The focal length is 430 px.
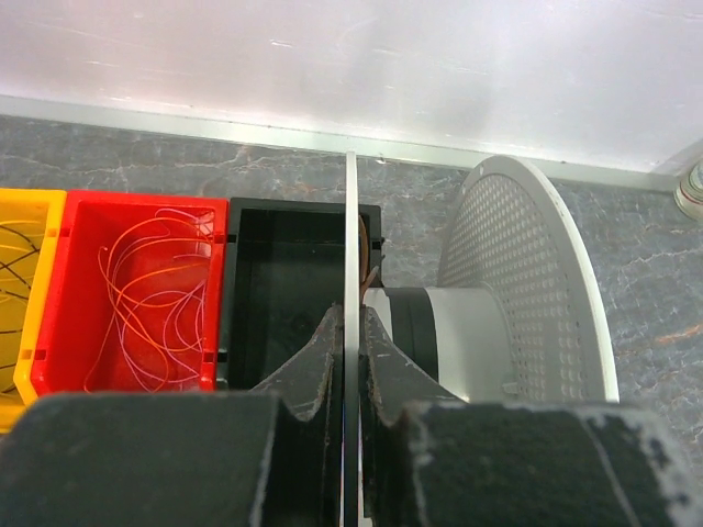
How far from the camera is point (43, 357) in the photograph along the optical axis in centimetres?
29.0

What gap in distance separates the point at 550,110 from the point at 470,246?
0.272 m

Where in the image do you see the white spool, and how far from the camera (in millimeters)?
[516,276], 172 millimeters

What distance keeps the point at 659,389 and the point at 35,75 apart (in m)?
0.680

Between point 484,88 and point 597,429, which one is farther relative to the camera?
point 484,88

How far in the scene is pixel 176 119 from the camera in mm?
445

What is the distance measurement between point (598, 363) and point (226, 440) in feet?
0.382

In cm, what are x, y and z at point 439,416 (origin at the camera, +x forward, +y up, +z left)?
(3.3, -1.2, -0.6)

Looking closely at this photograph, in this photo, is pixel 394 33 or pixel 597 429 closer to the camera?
pixel 597 429

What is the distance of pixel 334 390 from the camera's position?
9.0 centimetres

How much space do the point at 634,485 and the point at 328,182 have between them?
42.4cm

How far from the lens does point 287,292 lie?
400 millimetres

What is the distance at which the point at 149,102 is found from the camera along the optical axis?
0.438 metres

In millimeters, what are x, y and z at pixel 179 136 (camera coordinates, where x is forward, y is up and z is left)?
(433, 129, 181)

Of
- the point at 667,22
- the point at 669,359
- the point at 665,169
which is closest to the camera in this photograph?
the point at 667,22

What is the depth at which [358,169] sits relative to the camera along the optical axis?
17.55 inches

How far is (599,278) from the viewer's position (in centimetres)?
44.6

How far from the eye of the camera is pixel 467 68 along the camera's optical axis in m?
0.371
